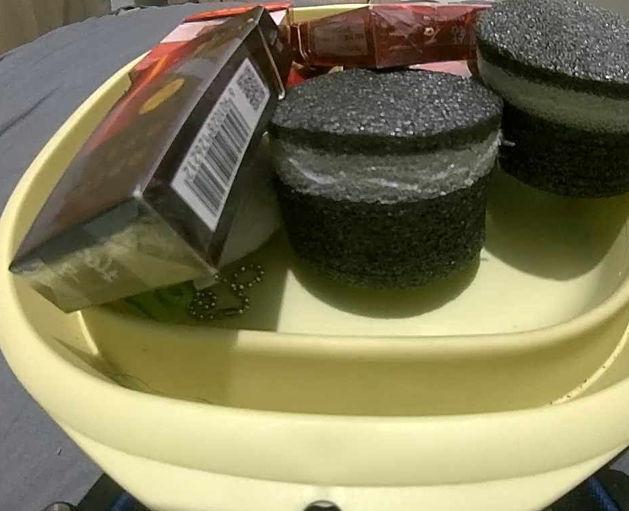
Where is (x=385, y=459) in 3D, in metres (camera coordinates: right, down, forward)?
(0.008, 0.024, 0.045)

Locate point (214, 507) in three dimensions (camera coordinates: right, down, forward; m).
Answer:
(-0.015, 0.035, 0.050)

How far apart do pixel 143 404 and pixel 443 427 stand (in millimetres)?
41

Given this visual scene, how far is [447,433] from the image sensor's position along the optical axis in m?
0.045

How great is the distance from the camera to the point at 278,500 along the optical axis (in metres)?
0.049

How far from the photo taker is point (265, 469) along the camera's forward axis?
0.154 feet

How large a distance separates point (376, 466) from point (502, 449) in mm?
16

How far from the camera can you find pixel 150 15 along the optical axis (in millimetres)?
384

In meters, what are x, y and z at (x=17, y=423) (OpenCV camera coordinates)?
(-0.101, 0.050, 0.102)

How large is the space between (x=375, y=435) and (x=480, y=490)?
18mm

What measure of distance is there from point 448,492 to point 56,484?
109 mm

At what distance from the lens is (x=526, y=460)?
0.043 m

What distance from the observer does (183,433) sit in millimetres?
49

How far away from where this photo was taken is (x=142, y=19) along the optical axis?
37.6 centimetres

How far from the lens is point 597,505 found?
5.4cm

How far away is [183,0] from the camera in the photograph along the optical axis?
149.0 centimetres
